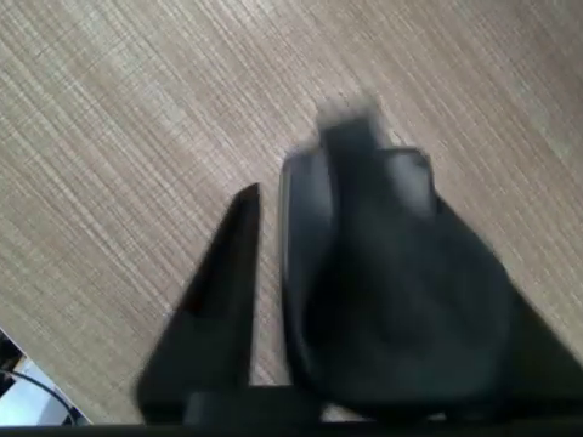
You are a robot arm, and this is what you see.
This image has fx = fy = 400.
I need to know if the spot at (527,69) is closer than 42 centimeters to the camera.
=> yes
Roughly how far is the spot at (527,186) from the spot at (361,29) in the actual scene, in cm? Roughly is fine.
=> Just about 10 centimeters.
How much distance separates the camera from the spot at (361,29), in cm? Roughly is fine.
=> It's roughly 17 centimeters from the lens.
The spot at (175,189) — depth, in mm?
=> I'd estimate 174 millimeters.
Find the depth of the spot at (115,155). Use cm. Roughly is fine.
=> Close to 17 centimeters.
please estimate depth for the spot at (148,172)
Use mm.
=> I'd estimate 173 millimeters.
